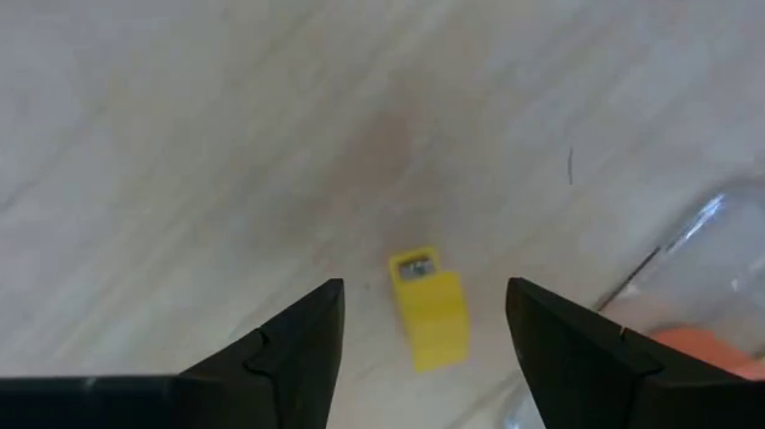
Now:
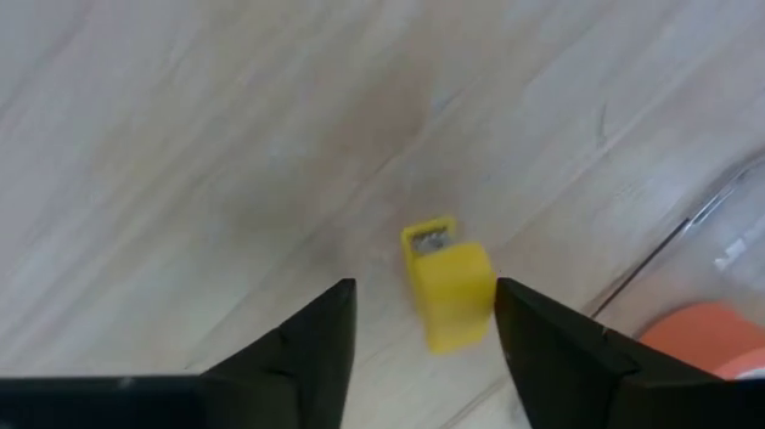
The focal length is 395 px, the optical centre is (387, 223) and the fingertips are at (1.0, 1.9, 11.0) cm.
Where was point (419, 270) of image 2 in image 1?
[405, 295]
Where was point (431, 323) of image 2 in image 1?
[417, 343]
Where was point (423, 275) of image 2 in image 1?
[409, 299]
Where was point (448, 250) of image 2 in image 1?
[430, 278]
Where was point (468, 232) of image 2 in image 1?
[449, 261]
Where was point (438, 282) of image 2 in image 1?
[422, 306]
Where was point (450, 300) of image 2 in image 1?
[434, 322]
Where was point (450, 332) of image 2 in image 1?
[435, 351]
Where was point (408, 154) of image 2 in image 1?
[392, 193]
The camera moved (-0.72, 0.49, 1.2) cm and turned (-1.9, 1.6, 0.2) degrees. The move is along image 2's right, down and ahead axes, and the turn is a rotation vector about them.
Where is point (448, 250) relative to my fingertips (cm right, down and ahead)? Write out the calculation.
Same point in image 1: (430, 278)
Lens distortion: small
With the camera's turn undone = (430, 278) rotated by (1.9, -1.6, -0.2) degrees = (419, 264)
Parallax in x = 419 − 448 = -29 px
Pixels from centre = 419 − 387 = 32 px
Depth = (focal length × move right − pixels from centre × move ahead) / parallax = (395 × (-0.72) − 32 × 1.2) / (-29) = (-284.4 − 38.4) / (-29) = -322.8 / (-29) = 11.1 cm
Right of the camera = (x − centre x) × depth / focal length = (448 − 387) × 11.1 / 395 = 1.7 cm
Down from the camera = (y − centre y) × depth / focal length = (250 − 223) × 11.1 / 395 = 0.8 cm
From the fingertips = (right, down, depth) − fingertips = (1.7, 0.8, 11.1) − (1.0, 1.9, 11.0) = (0.7, -1.1, 0.1) cm
If I closed now, would that point be between the fingertips? maybe
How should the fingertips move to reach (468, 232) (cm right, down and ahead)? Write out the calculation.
Same point in image 1: (449, 261)
Lens distortion: small
With the camera's turn undone = (449, 261) rotated by (1.9, -1.6, -0.2) degrees = (438, 247)
Parallax in x = 438 − 468 = -30 px
Pixels from centre = 438 − 387 = 51 px
Depth = (focal length × move right − pixels from centre × move ahead) / parallax = (395 × (-0.72) − 51 × 1.2) / (-30) = (-284.4 − 61.2) / (-30) = -345.6 / (-30) = 11.5 cm
Right of the camera = (x − centre x) × depth / focal length = (468 − 387) × 11.5 / 395 = 2.4 cm
Down from the camera = (y − centre y) × depth / focal length = (232 − 223) × 11.5 / 395 = 0.3 cm
From the fingertips = (right, down, depth) − fingertips = (2.4, 0.3, 11.5) − (1.0, 1.9, 11.0) = (1.4, -1.6, 0.5) cm
If I closed now, would that point be between the fingertips? maybe
